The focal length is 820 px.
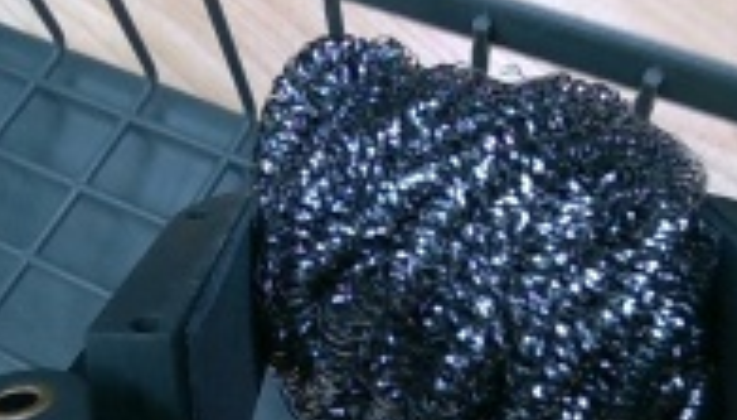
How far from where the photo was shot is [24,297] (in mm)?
193

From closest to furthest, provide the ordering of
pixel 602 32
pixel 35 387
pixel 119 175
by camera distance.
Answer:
pixel 35 387
pixel 602 32
pixel 119 175

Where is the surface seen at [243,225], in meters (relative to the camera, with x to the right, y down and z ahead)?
(-0.014, 0.002, 0.095)

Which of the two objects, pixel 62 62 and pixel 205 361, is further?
pixel 62 62

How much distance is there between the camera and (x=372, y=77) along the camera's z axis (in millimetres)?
99

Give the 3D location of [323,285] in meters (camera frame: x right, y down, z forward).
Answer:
(-0.005, 0.008, 0.088)

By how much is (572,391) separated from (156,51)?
0.701ft

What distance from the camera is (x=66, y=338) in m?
0.190

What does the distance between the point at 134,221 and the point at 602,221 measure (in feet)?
0.436

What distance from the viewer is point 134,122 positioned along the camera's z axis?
0.196 m

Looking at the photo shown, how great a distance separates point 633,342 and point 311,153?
0.132 ft

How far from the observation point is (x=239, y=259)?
91mm

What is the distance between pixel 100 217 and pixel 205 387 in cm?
12.5

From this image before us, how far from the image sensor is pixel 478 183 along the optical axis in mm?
85

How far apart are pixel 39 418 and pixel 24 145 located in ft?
0.491

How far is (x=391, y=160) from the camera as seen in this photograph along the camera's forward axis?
88 millimetres

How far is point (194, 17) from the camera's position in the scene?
26.7 cm

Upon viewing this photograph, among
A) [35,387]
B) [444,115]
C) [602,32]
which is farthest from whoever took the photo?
[602,32]

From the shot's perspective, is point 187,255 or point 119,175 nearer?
point 187,255

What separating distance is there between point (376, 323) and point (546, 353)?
18 mm

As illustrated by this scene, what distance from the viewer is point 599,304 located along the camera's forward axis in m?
0.079

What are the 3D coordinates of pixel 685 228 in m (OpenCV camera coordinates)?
(0.033, 0.002, 0.085)

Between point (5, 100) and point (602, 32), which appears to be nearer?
point (602, 32)
